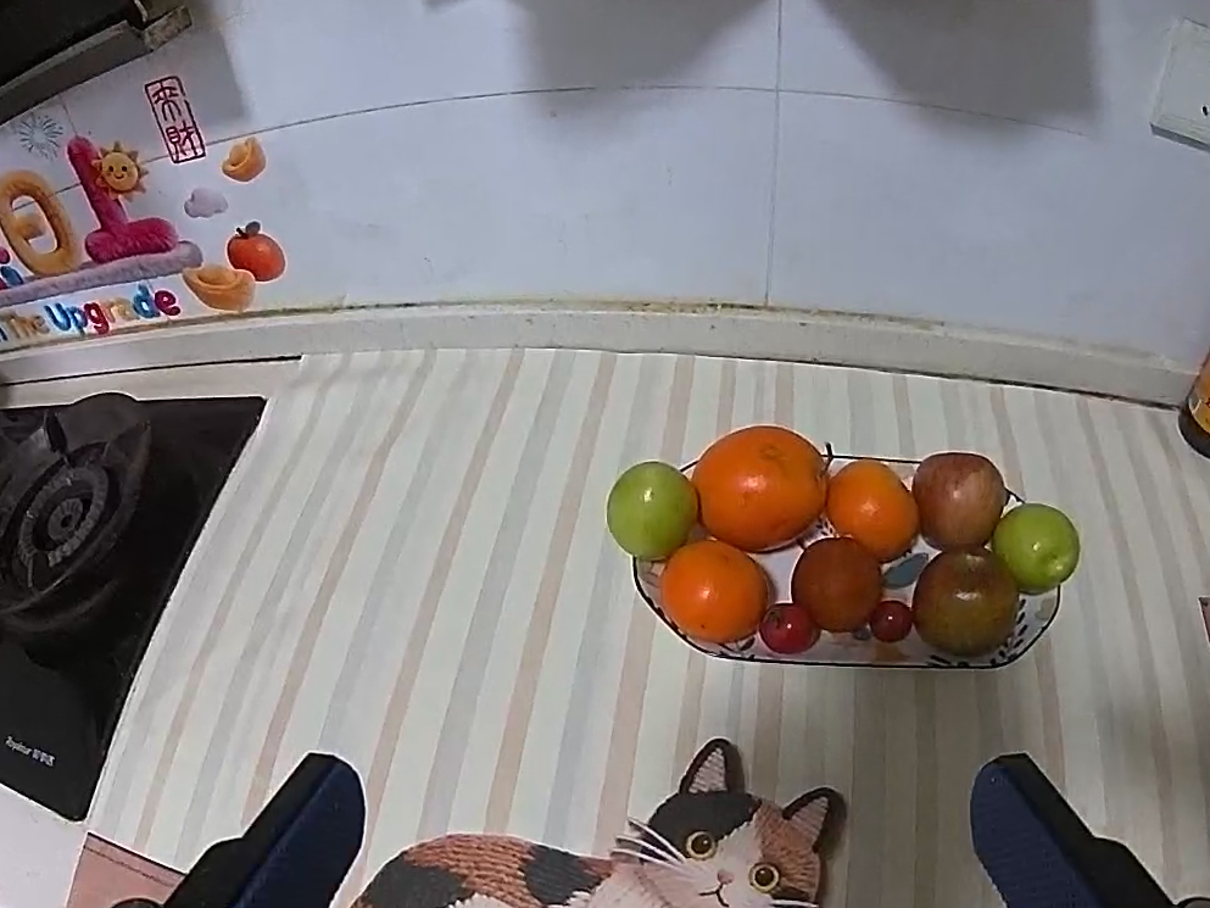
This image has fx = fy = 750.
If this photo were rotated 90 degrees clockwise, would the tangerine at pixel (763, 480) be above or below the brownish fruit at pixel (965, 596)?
Above
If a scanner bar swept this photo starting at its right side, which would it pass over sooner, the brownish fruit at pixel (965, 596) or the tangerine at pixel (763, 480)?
The brownish fruit
